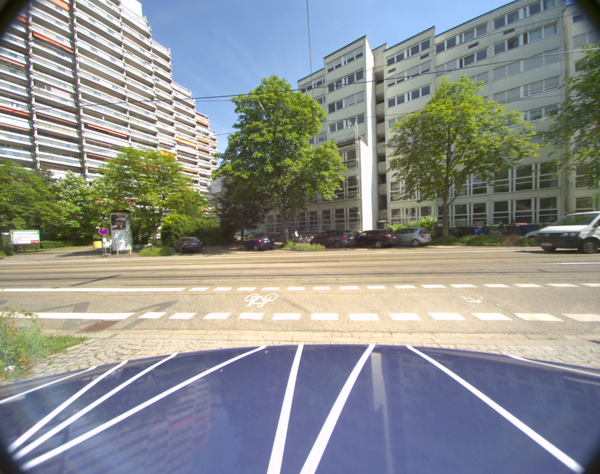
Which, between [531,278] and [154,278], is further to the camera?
[154,278]

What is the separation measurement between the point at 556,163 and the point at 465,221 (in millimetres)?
8886

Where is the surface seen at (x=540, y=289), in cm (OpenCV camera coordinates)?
(604, 126, 531)

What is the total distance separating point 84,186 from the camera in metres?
33.9

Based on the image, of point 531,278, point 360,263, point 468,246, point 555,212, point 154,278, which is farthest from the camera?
point 555,212

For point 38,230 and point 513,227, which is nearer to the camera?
point 513,227

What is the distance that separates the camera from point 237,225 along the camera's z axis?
76.2 feet

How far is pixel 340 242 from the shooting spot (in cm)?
1653

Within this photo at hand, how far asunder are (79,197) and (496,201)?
2264 inches

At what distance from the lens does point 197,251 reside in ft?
67.4

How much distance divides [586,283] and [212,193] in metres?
38.6

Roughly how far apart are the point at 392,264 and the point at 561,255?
8715 millimetres

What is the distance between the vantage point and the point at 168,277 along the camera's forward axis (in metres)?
8.53

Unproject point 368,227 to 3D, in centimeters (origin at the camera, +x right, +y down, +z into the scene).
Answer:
(842, -153, 2625)

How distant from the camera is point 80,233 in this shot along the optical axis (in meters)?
33.5

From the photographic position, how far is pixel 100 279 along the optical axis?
8.66 metres

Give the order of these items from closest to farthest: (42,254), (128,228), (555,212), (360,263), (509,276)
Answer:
(509,276), (360,263), (128,228), (555,212), (42,254)

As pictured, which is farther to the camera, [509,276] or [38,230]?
[38,230]

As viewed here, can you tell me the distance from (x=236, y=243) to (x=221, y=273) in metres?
16.9

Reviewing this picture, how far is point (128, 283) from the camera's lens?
7743 mm

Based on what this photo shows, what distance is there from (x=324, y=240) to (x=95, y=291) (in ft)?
46.5

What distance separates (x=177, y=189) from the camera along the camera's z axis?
20.0 m

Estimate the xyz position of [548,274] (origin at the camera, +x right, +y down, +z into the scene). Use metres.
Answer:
(8.03, 1.13, 6.84)
